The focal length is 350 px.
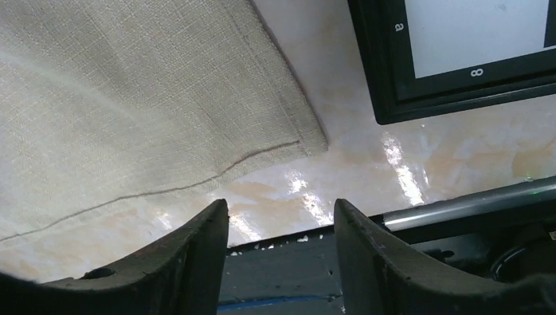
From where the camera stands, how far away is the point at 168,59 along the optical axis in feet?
0.475

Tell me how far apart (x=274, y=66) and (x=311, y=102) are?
22mm

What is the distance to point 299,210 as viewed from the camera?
0.643 ft

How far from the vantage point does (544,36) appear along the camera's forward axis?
3.70 inches

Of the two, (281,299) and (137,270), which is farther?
(281,299)

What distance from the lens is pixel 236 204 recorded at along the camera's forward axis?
0.202 metres

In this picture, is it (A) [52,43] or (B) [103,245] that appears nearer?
(A) [52,43]

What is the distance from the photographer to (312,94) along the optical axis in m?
0.144

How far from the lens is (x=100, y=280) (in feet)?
0.202

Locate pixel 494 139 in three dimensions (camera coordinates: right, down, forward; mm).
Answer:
(93, -8, 143)

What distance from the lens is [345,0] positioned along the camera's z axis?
4.59 inches

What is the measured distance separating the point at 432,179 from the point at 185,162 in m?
0.125

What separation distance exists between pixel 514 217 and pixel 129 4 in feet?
0.643

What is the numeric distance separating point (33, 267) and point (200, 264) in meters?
0.297

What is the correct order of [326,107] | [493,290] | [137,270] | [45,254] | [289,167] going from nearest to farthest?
[493,290] → [137,270] → [326,107] → [289,167] → [45,254]

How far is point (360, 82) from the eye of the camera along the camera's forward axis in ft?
0.448

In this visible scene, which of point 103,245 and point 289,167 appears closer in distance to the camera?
point 289,167

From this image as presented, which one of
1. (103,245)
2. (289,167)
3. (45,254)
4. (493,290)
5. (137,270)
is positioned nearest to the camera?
(493,290)

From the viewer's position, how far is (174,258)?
83 mm

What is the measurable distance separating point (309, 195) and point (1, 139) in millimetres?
177

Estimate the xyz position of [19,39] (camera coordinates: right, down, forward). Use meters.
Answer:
(-0.112, -0.051, 0.151)

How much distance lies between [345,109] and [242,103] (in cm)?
4.5

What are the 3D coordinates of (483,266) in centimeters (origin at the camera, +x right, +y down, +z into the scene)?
(11.6, 6.1, 18.8)
